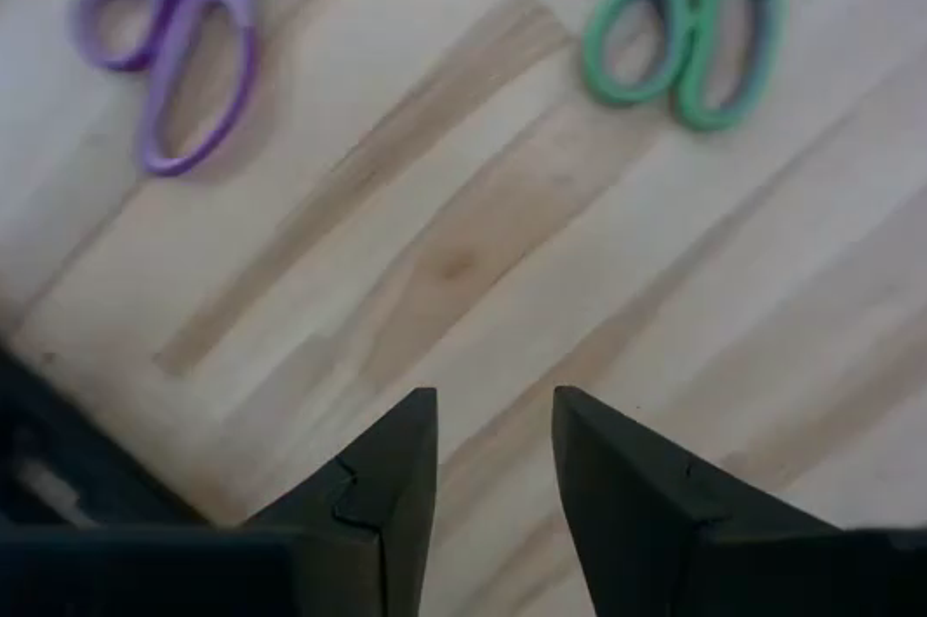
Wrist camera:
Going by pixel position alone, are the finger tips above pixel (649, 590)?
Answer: Yes
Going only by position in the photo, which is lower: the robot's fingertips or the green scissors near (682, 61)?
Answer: The robot's fingertips
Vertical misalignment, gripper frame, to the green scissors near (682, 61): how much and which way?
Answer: Up 0.072 m
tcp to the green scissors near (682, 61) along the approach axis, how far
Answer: 0.147 m
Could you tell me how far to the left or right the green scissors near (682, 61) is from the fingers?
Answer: Right 0.083 m
